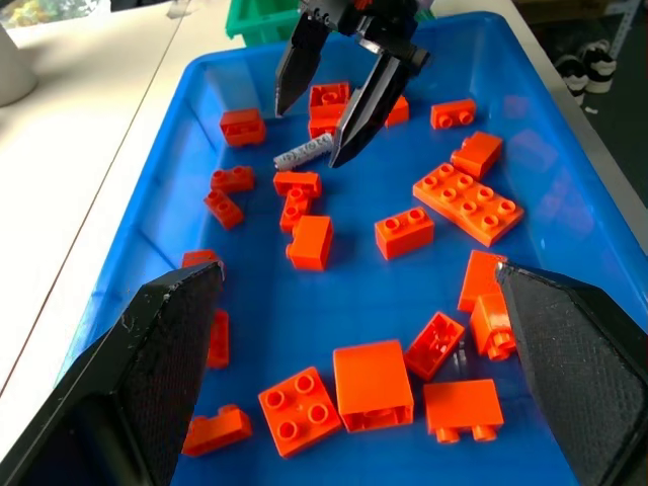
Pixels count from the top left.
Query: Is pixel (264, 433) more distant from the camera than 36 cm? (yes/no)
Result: No.
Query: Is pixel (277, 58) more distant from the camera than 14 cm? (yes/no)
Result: Yes.
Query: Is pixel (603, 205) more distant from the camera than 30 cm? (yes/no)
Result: No.
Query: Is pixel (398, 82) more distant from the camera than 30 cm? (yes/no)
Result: No.
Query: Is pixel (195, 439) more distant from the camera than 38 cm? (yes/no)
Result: No.
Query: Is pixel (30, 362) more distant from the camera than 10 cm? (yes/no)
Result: Yes.
